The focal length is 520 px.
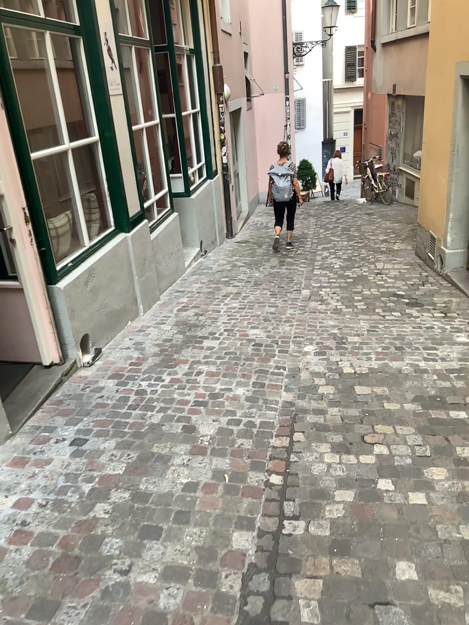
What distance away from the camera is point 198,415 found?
3033mm

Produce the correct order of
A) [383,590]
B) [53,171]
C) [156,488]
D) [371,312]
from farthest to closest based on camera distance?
[371,312] → [53,171] → [156,488] → [383,590]

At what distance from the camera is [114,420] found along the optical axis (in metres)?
2.98

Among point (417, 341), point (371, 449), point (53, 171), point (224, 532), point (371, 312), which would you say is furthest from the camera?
point (371, 312)

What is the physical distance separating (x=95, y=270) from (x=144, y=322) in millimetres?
872

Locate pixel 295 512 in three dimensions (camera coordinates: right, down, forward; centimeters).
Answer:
(26, 88, 220)

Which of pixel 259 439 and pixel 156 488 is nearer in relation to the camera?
pixel 156 488

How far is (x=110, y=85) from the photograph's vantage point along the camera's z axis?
4.31 metres

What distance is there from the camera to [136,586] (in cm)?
184

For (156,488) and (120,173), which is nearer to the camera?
(156,488)

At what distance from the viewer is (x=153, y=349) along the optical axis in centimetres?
400

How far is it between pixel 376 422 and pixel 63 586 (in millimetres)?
1764

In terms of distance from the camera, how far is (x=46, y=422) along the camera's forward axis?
294 centimetres

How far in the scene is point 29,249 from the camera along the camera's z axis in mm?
3236

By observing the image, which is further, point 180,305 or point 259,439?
point 180,305

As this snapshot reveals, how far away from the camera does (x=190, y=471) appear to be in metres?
2.50

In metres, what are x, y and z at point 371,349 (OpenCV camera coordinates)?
(1.03, 0.33, 3.90)

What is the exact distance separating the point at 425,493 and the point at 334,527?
465mm

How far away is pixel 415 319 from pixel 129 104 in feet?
10.2

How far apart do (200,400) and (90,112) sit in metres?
2.47

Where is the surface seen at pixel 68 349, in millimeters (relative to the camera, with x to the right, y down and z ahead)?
(-1127, 297, 3553)

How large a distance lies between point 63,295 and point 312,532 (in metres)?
2.24

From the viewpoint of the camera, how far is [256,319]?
4594 millimetres
